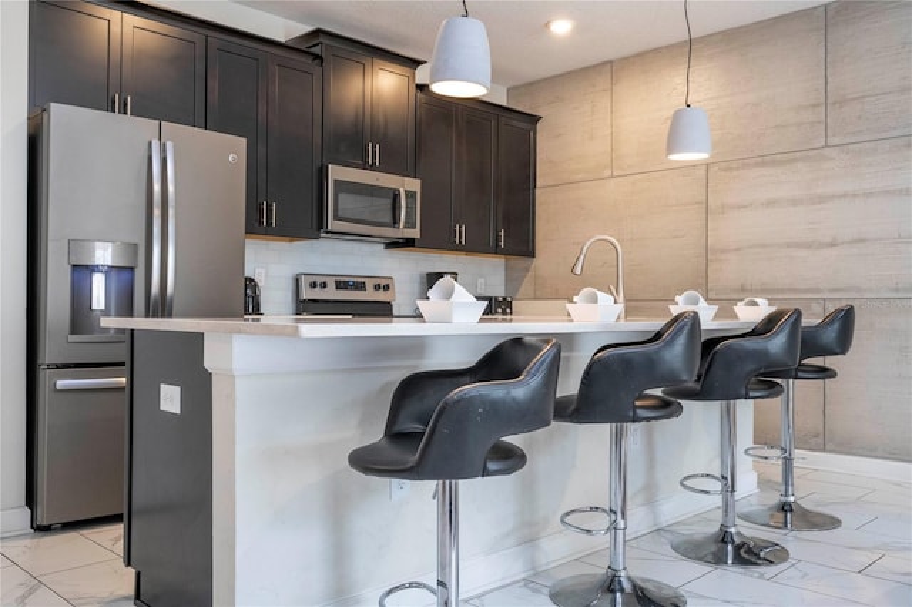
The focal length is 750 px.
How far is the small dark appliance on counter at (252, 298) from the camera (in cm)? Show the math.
Opposite edges: (251, 277), (252, 315)
Physical size ≈ 24.3 cm
Size in the image = √((252 − 251)² + (315 − 277)²) = 38 px
Distance = focal length × physical size / size in the image = 750 × 24.3 / 38 = 479.6 cm
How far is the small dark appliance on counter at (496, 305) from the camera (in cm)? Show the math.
Opposite edges: (476, 299), (512, 299)
Physical size ≈ 29.8 cm
Size in the image = 512 − 476 = 36 px
Distance = focal length × physical size / size in the image = 750 × 29.8 / 36 = 620.8 cm
